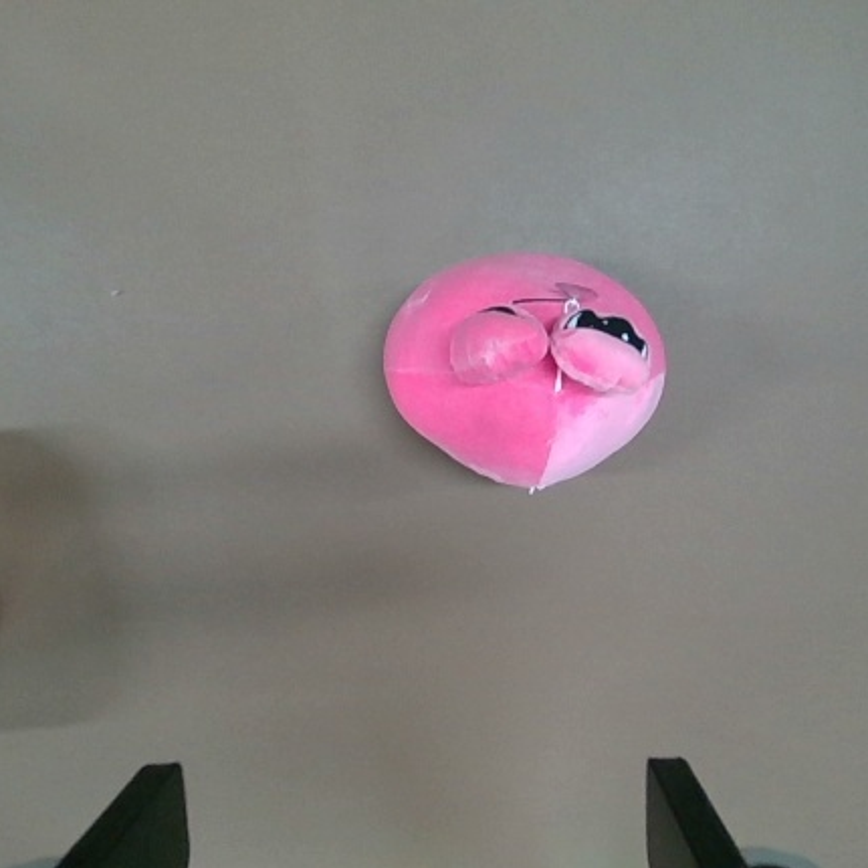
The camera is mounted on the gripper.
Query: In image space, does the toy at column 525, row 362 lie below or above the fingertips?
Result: The toy at column 525, row 362 appears above the fingertips in the photo.
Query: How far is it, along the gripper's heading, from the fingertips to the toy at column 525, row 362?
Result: The approach-axis offset between the TCP and the toy at column 525, row 362 is 26.4 centimeters.
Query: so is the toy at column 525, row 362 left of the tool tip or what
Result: No.
